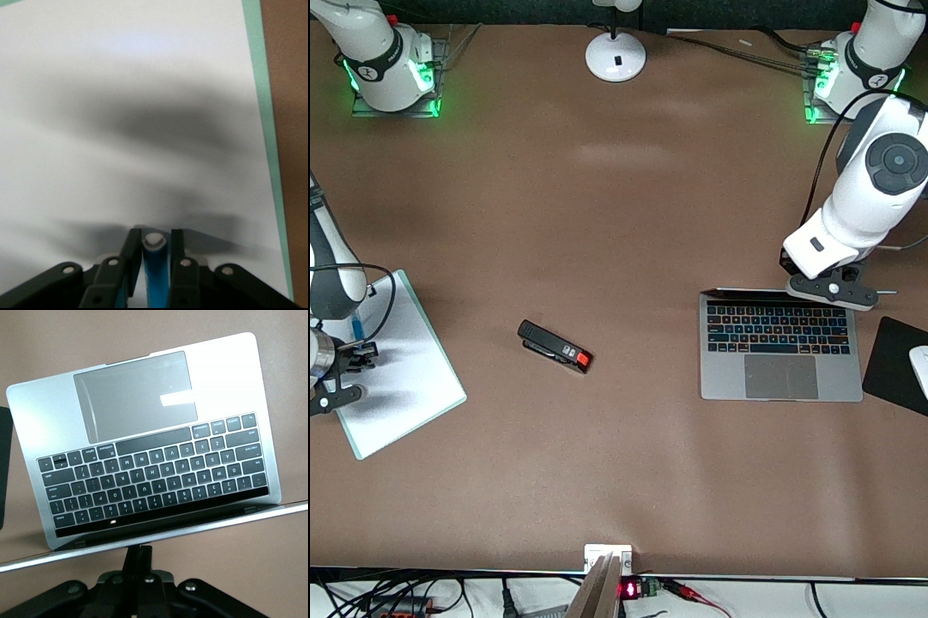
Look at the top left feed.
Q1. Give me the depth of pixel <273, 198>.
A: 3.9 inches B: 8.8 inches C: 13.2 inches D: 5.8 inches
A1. D

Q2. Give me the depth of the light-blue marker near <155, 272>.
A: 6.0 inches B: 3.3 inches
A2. A

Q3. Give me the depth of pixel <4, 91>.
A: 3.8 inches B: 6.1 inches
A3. B

